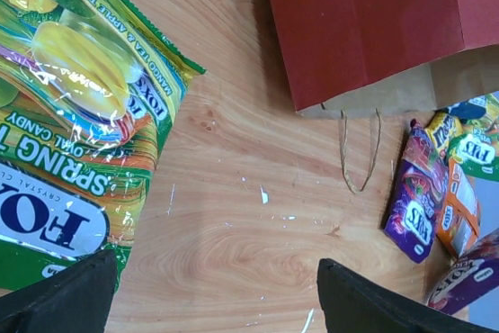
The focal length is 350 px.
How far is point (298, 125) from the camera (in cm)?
33.1
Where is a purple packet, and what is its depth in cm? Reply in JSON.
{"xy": [423, 173], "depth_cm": 45.9}
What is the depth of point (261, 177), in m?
0.299
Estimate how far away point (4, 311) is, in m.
0.081
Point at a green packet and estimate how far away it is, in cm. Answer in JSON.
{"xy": [54, 95], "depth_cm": 16.3}
